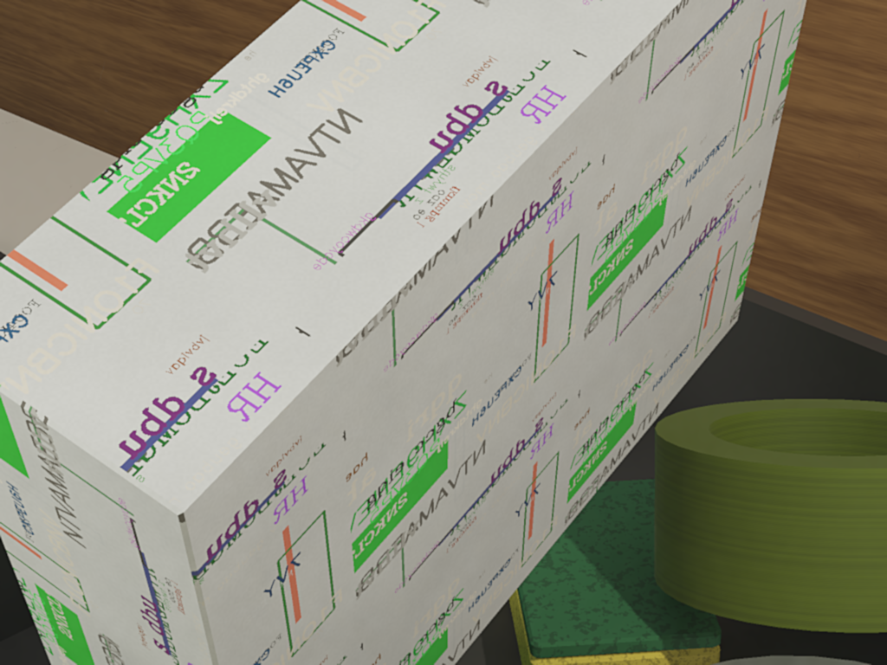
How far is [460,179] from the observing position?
339 millimetres

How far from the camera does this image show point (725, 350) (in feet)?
2.256

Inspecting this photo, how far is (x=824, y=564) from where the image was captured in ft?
1.691

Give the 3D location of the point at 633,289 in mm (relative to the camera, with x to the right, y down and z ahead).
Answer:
(46, -10, 440)

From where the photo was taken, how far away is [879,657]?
595 millimetres

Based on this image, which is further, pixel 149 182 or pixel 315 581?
pixel 315 581

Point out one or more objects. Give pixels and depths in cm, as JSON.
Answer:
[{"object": "sponge", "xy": [609, 593], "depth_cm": 58.4}]

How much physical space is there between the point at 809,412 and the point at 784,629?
7.5 cm

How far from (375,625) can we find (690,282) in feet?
0.444

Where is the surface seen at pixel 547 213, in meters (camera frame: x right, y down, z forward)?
(0.021, -0.024, 0.365)

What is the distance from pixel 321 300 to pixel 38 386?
0.169 feet

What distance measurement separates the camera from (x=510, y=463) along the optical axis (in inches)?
16.86

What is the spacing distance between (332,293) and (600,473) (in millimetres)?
194

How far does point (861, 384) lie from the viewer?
0.643m

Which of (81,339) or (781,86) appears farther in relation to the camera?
(781,86)

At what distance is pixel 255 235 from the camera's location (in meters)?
0.331

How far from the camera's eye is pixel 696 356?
0.523 metres

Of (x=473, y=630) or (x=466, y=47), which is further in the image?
(x=473, y=630)
